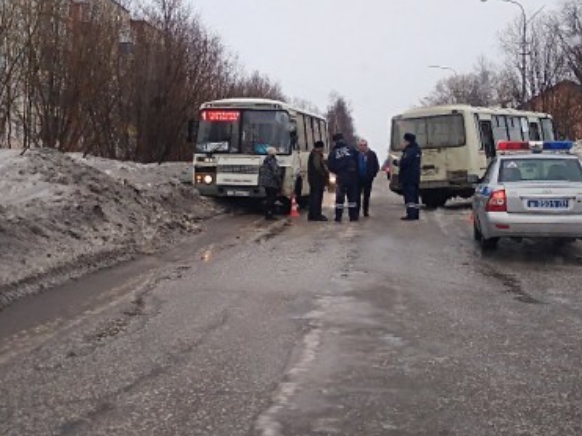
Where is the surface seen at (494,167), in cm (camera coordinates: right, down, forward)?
(325, -82, 1395)

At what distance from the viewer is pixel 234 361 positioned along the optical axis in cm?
623

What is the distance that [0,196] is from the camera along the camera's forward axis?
14008 millimetres

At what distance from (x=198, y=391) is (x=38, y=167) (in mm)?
11049

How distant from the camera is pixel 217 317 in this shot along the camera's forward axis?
7880 mm

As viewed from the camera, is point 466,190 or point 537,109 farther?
point 537,109

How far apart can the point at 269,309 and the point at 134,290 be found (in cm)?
187

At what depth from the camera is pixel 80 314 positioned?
26.3 ft

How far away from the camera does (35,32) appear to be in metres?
20.1

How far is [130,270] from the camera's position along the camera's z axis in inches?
439

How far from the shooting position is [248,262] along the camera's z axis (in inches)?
473

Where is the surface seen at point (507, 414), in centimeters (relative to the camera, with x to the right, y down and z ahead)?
(122, 110, 499)

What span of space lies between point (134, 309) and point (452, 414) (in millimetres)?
4079

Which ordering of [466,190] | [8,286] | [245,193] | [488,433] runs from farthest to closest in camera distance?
[466,190] → [245,193] → [8,286] → [488,433]

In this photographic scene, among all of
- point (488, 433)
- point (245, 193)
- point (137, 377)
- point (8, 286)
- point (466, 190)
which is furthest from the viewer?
point (466, 190)

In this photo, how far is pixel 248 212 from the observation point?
23129 millimetres

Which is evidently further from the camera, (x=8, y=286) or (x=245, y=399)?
(x=8, y=286)

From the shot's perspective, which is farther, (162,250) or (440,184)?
(440,184)

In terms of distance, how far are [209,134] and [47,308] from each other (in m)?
14.5

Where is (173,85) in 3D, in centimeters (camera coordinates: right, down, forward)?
(-410, -462, 3042)

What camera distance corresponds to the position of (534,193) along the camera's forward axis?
1288 centimetres

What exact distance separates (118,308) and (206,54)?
27128 millimetres

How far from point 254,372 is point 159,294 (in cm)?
356
